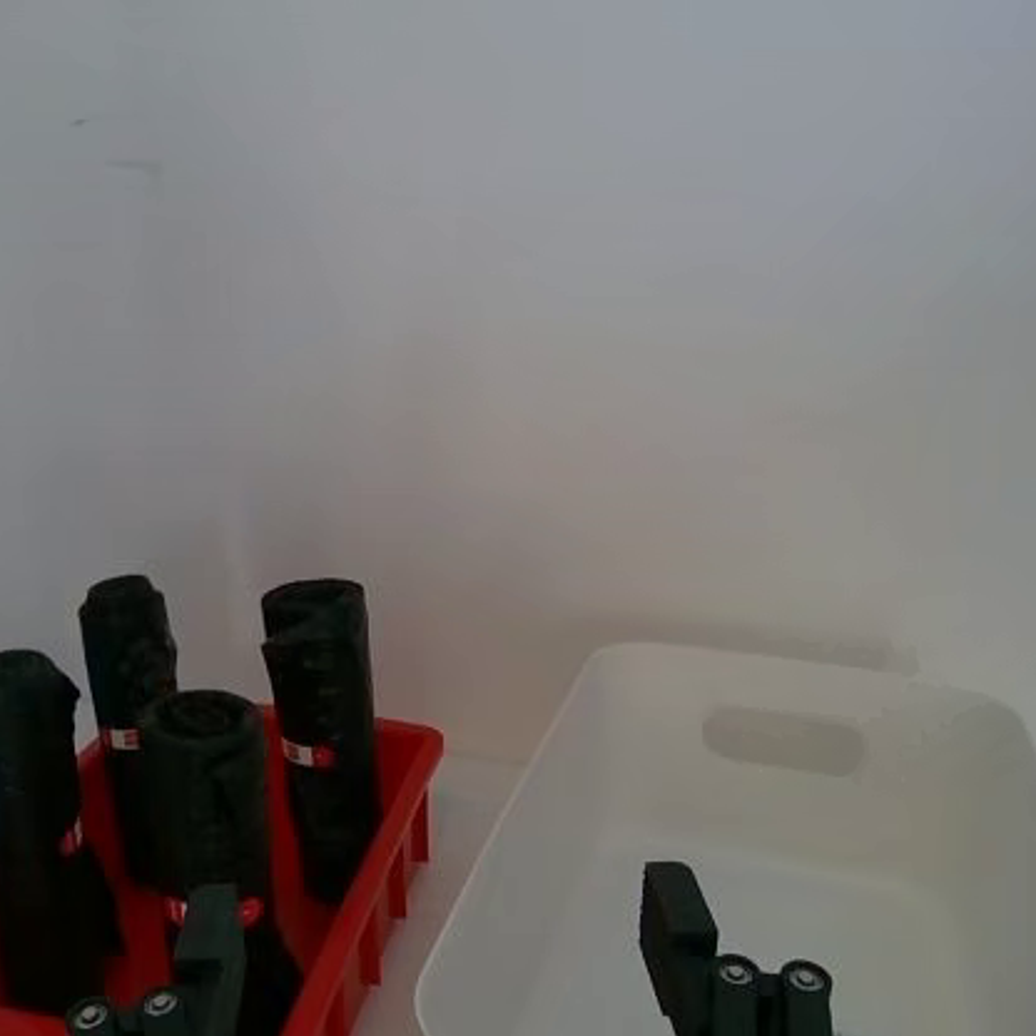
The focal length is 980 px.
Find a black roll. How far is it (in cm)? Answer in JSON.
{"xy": [315, 621], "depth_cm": 43.1}
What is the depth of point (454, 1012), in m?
0.31
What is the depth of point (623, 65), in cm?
46.8
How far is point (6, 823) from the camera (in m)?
0.38
